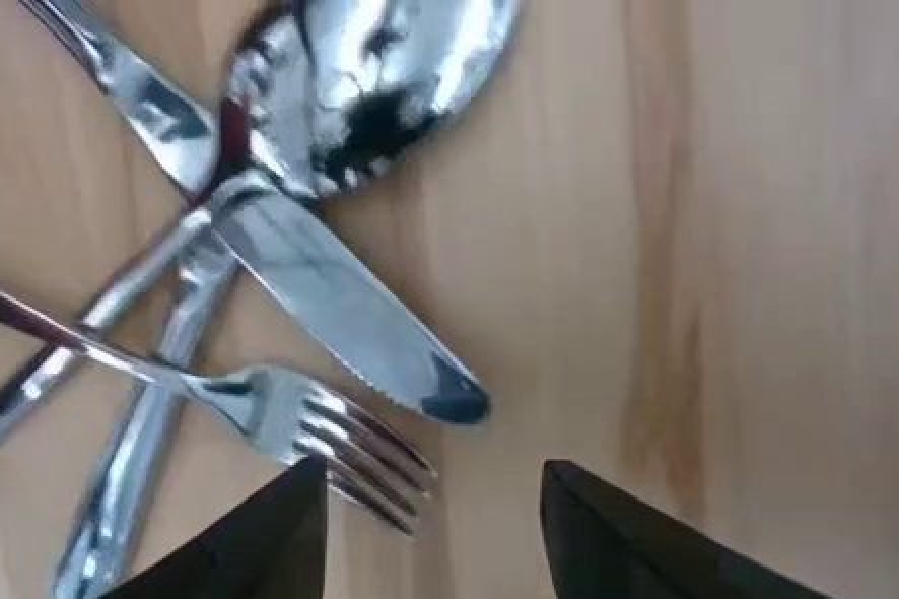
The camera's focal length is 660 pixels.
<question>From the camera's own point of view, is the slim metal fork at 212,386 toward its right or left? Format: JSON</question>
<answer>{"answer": "left"}</answer>
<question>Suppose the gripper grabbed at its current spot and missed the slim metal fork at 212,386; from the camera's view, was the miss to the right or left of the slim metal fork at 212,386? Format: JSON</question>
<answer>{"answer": "right"}</answer>
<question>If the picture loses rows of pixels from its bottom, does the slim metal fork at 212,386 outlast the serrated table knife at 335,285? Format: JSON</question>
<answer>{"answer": "no"}</answer>
